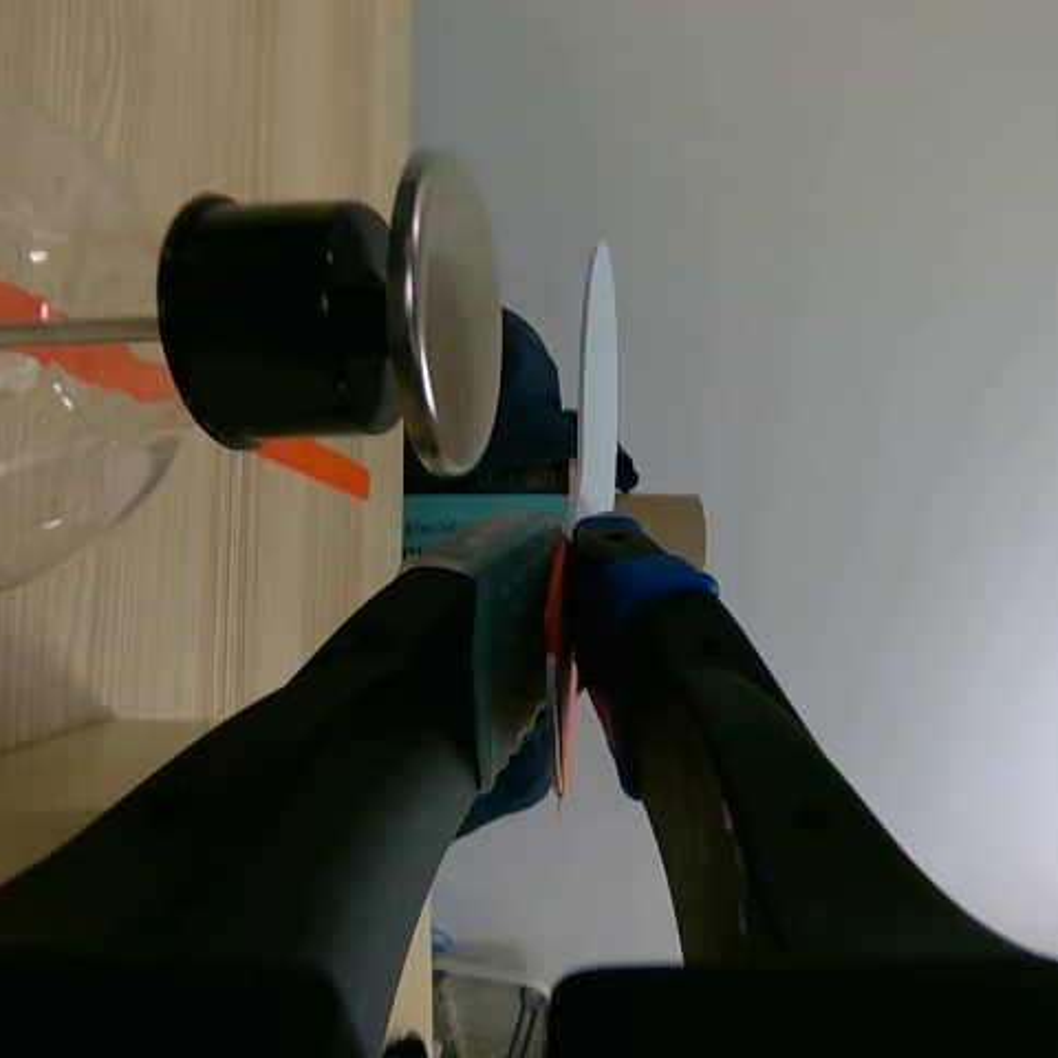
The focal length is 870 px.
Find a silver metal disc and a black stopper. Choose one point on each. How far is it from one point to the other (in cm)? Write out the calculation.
Silver metal disc: pixel (444, 270), depth ≈ 13.0 cm
Black stopper: pixel (272, 292), depth ≈ 11.9 cm
Gap in the image plane ≈ 2.2 cm
Depth gap = 13.0 − 11.9 = 1.1 cm
Total distance = √(gap in the image plane² + depth gap²) = √(2.2² + 1.1²) = 2.5 cm
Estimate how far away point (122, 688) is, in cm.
29.3
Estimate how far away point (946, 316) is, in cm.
108.0
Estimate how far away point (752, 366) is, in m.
1.12
